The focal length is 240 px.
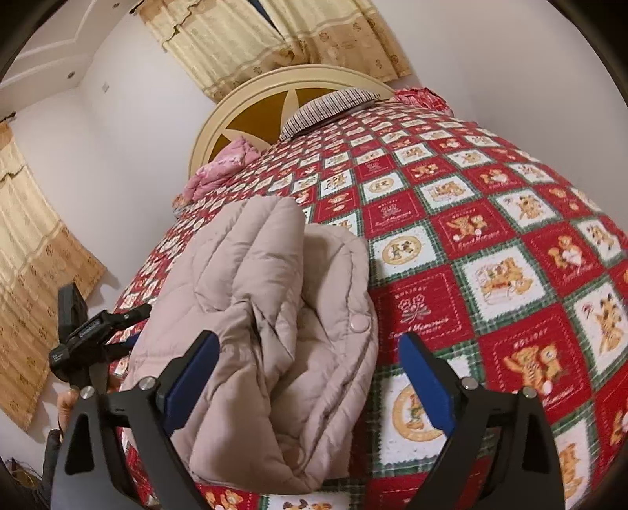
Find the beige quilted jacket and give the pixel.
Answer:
(271, 314)

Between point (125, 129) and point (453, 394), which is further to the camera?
point (125, 129)

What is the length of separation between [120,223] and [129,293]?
4.555ft

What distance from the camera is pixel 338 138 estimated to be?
885 mm

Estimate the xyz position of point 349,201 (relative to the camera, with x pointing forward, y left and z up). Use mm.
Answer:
(470, -84, 137)

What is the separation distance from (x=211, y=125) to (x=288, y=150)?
2.990 ft

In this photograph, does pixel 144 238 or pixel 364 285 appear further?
pixel 144 238

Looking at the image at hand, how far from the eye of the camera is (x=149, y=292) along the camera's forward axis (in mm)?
630

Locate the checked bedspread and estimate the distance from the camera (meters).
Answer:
(490, 243), 0.229 meters

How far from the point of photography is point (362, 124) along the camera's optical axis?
914 millimetres

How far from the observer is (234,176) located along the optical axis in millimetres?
1319

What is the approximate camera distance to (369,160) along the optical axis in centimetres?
57.4

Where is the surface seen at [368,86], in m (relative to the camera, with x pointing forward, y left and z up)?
(1.274, -0.422, 1.255)

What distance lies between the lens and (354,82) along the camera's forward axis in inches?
50.15

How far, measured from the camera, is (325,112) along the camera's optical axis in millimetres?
1178

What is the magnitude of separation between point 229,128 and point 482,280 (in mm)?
1911

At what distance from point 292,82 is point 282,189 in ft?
4.007

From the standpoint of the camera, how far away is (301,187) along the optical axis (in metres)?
0.649

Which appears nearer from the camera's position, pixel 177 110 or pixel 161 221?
pixel 177 110
